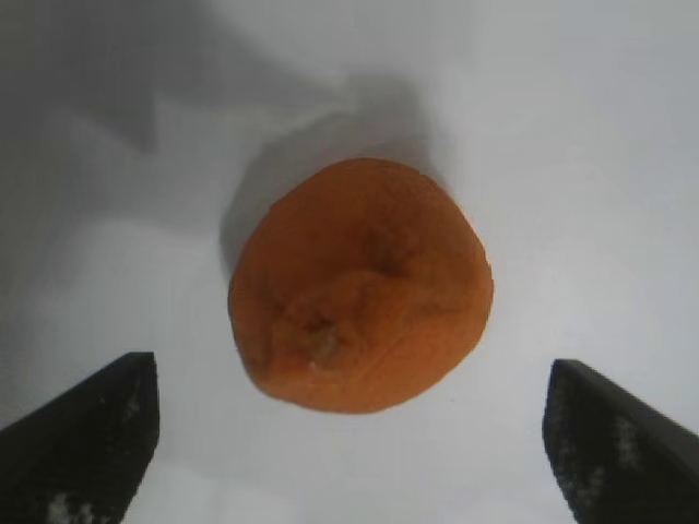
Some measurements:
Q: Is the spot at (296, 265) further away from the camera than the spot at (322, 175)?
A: No.
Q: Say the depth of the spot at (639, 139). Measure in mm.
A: From the lens, the spot at (639, 139) is about 204 mm away.
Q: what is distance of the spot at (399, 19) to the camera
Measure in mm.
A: The distance from the camera to the spot at (399, 19) is 198 mm.
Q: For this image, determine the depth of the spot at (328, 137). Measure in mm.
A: The camera is separated from the spot at (328, 137) by 208 mm.
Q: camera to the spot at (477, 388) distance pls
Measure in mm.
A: Along the camera's viewing axis, the spot at (477, 388) is 227 mm out.
